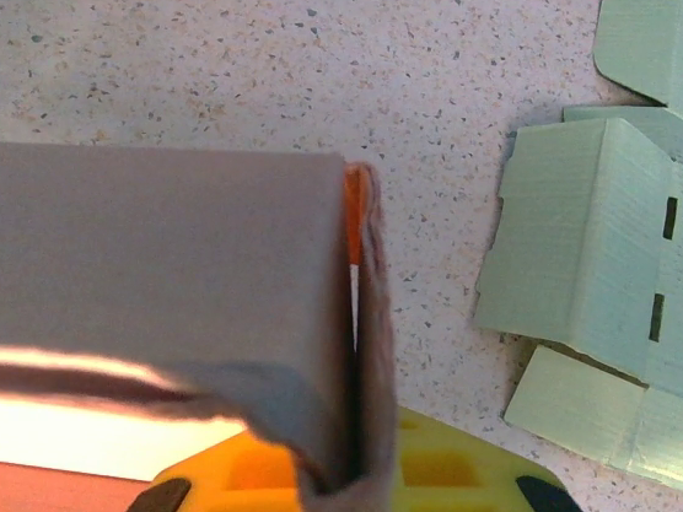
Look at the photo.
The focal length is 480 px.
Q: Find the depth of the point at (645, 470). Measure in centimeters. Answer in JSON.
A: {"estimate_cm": 19.6}
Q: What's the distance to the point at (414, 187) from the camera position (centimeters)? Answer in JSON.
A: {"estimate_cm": 20.8}
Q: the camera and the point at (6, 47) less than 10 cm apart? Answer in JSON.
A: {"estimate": false}
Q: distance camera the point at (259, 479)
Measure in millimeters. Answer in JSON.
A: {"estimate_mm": 72}
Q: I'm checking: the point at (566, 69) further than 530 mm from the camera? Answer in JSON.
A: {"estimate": false}
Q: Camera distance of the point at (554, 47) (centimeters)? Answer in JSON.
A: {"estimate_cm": 24.9}
